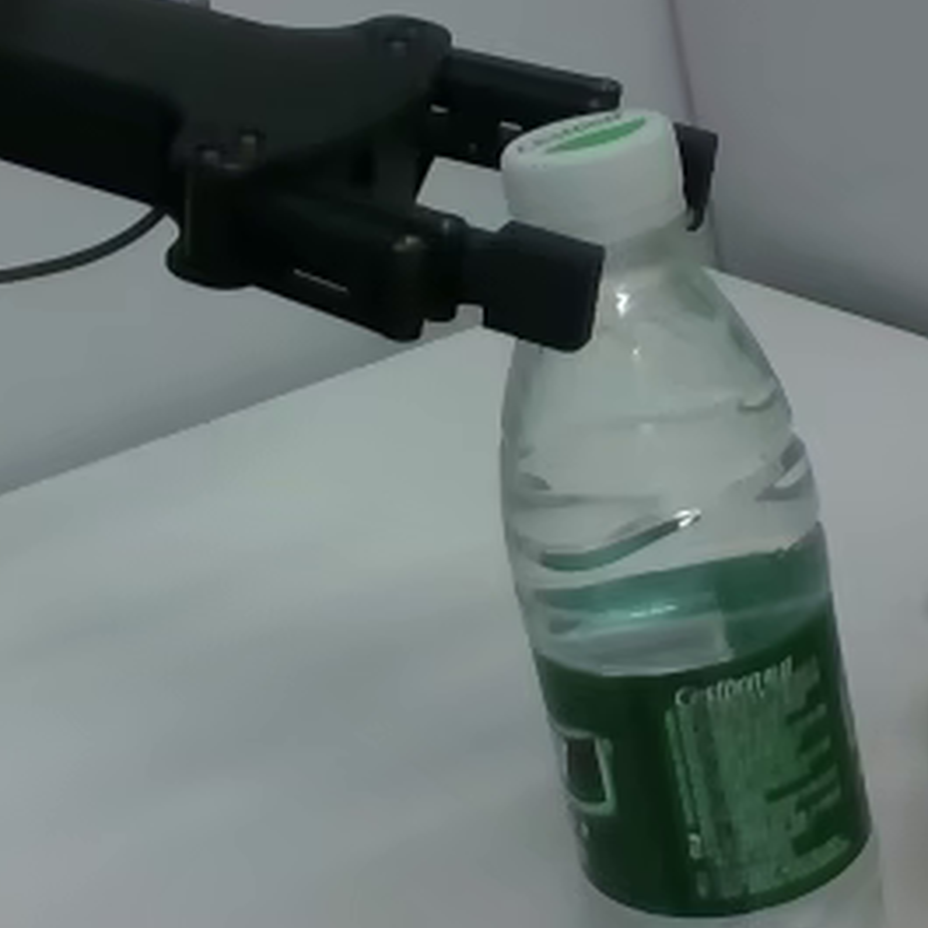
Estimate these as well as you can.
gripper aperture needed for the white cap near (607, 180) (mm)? 22 mm
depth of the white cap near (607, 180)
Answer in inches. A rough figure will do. 14 in
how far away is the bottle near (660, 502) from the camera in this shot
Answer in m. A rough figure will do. 0.38 m
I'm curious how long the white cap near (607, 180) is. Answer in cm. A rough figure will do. 3 cm
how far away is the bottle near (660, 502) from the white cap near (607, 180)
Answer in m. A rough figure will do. 0.06 m
